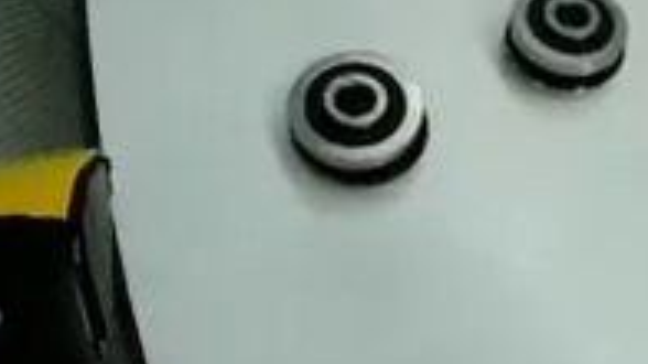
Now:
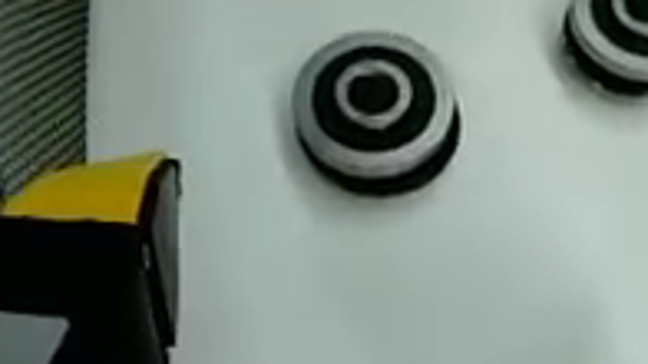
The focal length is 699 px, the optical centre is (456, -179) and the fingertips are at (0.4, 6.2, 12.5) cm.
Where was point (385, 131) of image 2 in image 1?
[368, 129]
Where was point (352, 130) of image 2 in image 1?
[340, 130]
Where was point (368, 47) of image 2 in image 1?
[348, 64]
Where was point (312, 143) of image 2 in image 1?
[304, 142]
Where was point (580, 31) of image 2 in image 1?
[520, 39]
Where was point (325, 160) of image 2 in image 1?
[316, 156]
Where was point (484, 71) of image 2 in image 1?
[439, 78]
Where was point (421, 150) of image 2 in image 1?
[398, 144]
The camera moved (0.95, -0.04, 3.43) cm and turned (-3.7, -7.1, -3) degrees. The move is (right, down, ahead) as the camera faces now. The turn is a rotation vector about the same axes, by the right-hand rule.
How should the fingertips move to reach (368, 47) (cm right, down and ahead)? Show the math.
In image 1: (348, 64)
Lens distortion: too large to triangulate
Depth ≈ 17.9 cm
Right of the camera ≈ -2.3 cm
Down from the camera ≈ 6.0 cm
Offset = (right, down, depth) - fingertips = (-2.3, 6.0, 17.9) - (0.4, 6.2, 12.5) = (-2.7, -0.2, 5.4) cm
Is that point where the fingertips would close? no
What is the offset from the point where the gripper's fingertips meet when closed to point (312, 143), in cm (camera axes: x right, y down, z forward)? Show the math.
In image 1: (304, 142)
Lens distortion: too large to triangulate
Depth ≈ 15.6 cm
Right of the camera ≈ -3.5 cm
Down from the camera ≈ 7.9 cm
Offset = (right, down, depth) - fingertips = (-3.5, 7.9, 15.6) - (0.4, 6.2, 12.5) = (-3.9, 1.7, 3.1) cm
Is that point where the fingertips would close? no
